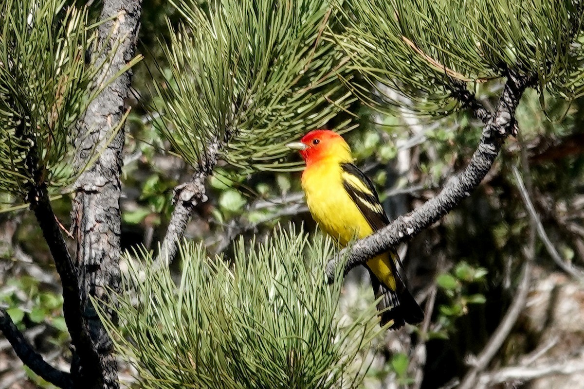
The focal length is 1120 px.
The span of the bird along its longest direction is 170 millimeters.
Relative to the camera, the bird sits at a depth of 869 millimeters.
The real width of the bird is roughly 49 millimeters.
